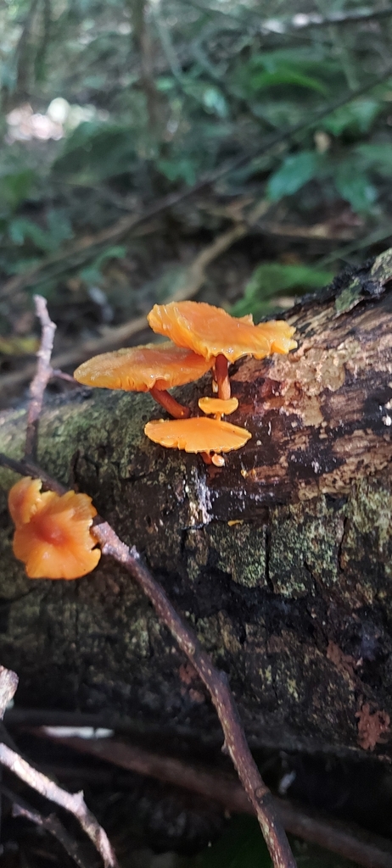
Operator: The green leaf at x=277, y=286 or the slender stick at x=39, y=375: which one is farther away from the camera?
Robot: the green leaf
Operator: Which one is more in the foreground, point x=357, y=700 or point x=120, y=623?
Robot: point x=357, y=700
Operator: Depth estimate for point x=228, y=54, please. [inches]
Robot: 21.6in
Operator: Estimate the true distance between the slender stick at x=39, y=375 and the green leaf at x=277, y=286. [inches]
Robot: 8.4in
Operator: Give me the range from the camera to point x=48, y=695. [inches]
Robot: 10.0in
Operator: distance from point x=120, y=623 to point x=357, y=700? [inches]
Robot: 3.3in
